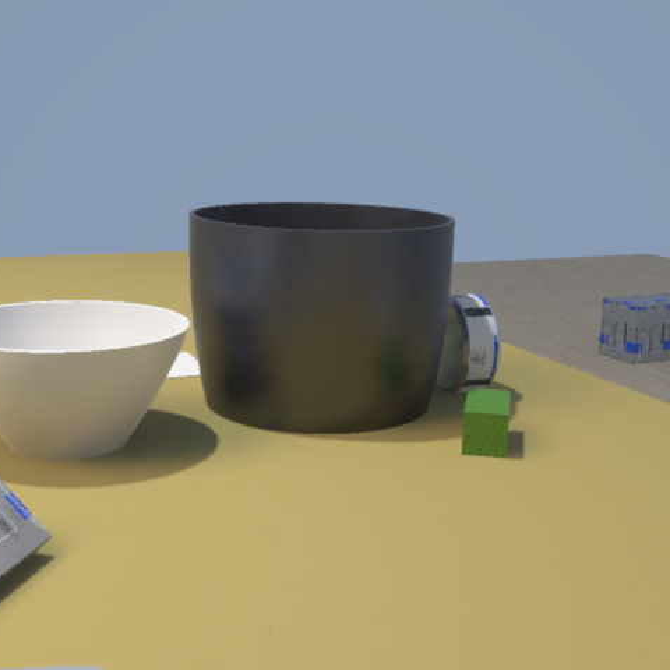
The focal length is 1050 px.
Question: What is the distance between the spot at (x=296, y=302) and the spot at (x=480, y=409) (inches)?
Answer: 6.0

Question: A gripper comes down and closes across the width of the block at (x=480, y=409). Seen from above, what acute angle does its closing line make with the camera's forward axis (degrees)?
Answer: 80

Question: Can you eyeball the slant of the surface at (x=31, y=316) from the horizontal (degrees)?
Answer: 72

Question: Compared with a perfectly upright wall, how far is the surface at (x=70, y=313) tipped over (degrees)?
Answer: 18

